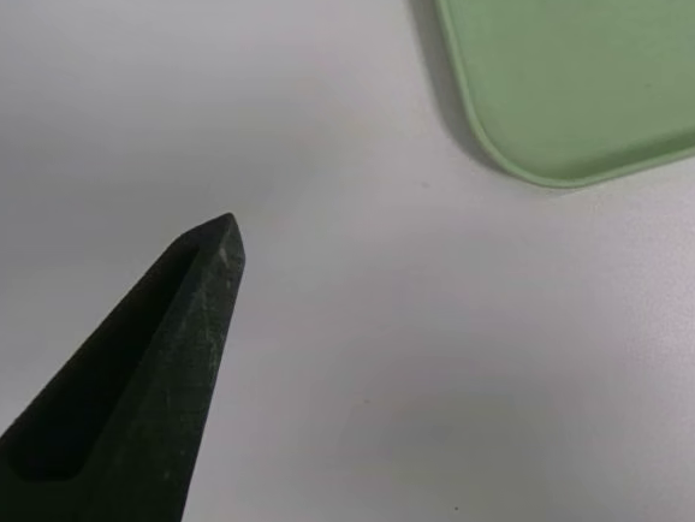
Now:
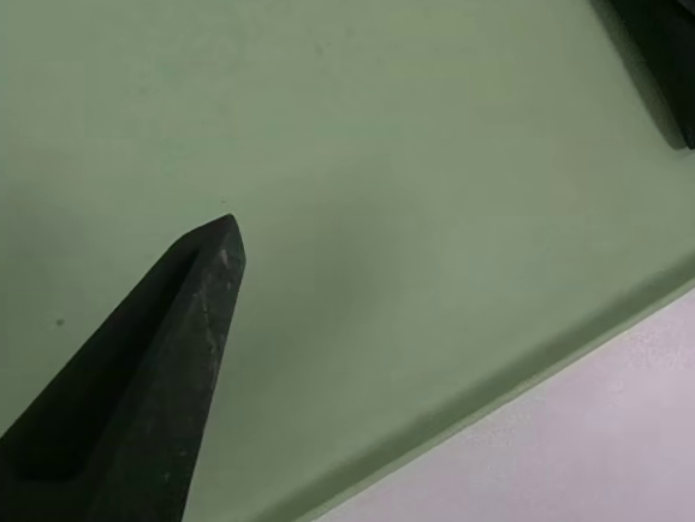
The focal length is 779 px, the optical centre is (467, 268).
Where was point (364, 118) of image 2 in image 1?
out of view
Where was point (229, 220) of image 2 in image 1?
on the gripper
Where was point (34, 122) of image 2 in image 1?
out of view
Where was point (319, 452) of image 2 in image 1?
out of view
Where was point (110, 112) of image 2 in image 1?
out of view
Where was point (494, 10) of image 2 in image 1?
out of view
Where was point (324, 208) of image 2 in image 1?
out of view
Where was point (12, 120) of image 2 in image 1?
out of view
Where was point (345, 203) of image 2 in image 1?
out of view
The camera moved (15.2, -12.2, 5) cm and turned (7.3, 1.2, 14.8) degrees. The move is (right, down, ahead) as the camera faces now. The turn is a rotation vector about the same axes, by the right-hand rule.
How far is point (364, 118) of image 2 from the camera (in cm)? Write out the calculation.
Match in image 1: out of view, so can't triangulate
Estimated depth ~ 24.5 cm
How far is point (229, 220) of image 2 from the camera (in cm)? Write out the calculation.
Match in image 1: it moves with the camera, so can't triangulate
Estimated depth ~ 11.9 cm
